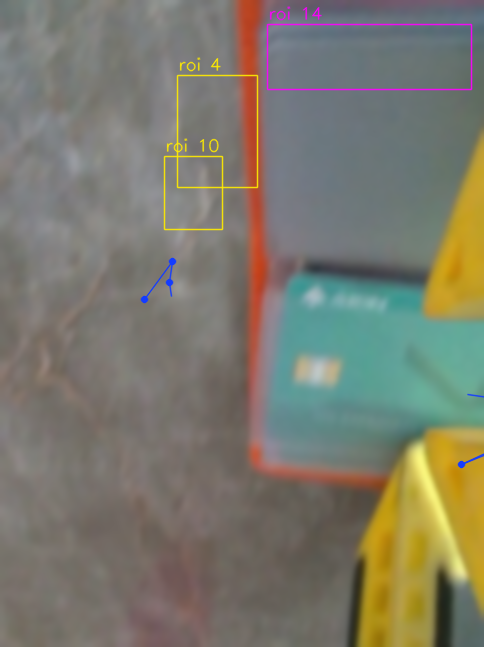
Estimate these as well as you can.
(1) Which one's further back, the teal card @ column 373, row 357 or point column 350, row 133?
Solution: The teal card @ column 373, row 357
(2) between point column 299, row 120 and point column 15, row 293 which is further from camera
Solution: Point column 15, row 293
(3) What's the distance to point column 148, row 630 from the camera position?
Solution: 0.239 m
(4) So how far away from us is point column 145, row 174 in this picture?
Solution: 0.136 m
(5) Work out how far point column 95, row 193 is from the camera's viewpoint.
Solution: 0.140 m
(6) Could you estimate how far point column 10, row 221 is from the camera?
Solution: 0.147 m
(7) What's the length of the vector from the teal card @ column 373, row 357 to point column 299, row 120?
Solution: 0.059 m
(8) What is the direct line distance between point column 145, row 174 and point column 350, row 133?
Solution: 0.050 m
